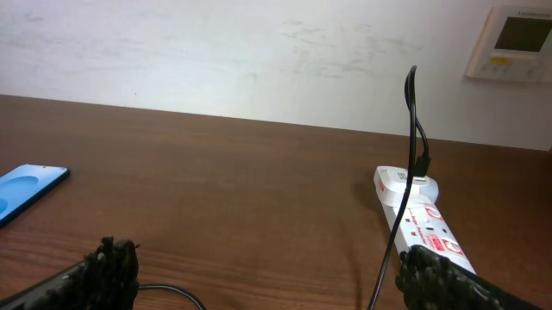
Please find the distance between the phone and the gripper's fingertips. No need to be exact. 43 cm
